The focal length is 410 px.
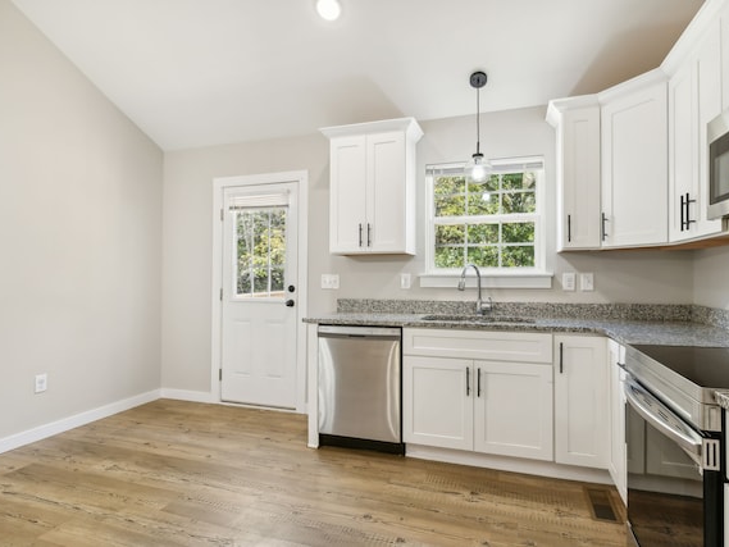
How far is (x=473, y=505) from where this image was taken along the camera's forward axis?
7.13 feet

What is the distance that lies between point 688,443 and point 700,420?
9 centimetres

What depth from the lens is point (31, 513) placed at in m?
2.15

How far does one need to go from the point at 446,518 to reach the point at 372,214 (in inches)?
79.1

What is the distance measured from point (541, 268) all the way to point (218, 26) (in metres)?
2.93

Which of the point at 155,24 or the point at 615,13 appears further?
the point at 155,24

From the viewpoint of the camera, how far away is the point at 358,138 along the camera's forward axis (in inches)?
123

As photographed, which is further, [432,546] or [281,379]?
[281,379]

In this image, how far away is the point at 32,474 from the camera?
256 cm

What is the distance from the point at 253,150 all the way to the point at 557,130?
2.65m

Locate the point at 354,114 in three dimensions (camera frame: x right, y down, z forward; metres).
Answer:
(-0.08, -1.32, 3.43)

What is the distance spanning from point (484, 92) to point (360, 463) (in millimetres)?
2762

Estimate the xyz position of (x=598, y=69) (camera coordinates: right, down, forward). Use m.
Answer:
(1.60, -1.39, 2.78)

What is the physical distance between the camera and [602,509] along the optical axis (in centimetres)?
212

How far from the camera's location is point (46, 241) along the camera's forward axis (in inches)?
125

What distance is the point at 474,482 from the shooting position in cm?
243

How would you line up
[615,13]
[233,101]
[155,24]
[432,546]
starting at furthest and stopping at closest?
1. [233,101]
2. [155,24]
3. [615,13]
4. [432,546]

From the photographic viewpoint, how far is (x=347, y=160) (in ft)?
10.4

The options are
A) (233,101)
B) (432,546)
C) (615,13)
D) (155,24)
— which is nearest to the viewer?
(432,546)

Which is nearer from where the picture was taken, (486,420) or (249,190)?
(486,420)

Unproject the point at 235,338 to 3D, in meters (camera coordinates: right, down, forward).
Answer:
(-1.23, 0.62, 3.96)

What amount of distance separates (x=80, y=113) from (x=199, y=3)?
1.48 meters

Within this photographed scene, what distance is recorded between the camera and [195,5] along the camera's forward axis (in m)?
2.81
